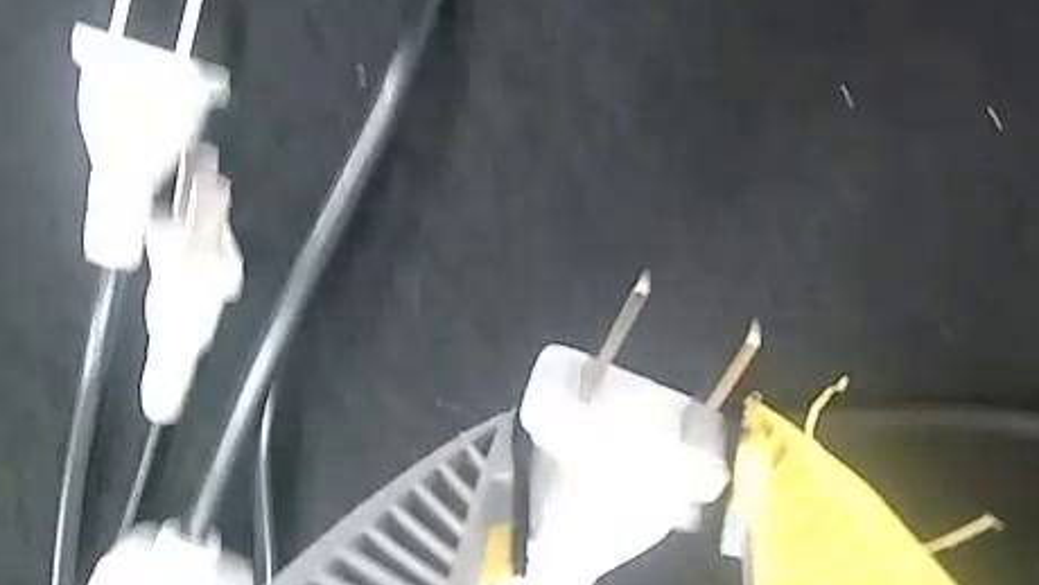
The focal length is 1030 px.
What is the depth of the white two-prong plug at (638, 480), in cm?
13.3
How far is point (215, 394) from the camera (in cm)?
20.3
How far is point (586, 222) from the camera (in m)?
0.20
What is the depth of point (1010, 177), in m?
0.19
